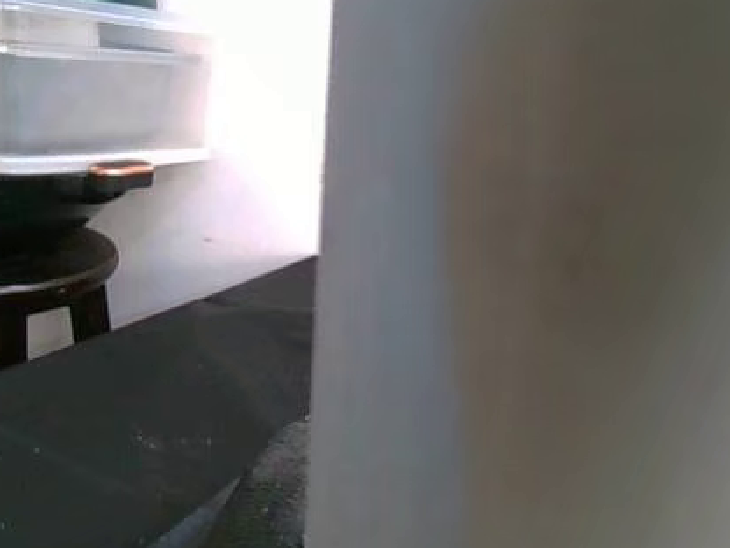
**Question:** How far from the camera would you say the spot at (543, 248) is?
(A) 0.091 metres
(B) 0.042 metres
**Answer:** A

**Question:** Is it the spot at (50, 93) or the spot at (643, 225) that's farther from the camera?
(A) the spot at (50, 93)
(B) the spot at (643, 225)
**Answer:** A

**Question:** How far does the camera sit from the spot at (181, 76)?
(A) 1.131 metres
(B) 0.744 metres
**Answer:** B

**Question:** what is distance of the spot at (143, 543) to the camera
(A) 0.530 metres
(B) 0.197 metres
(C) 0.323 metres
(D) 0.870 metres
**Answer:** C

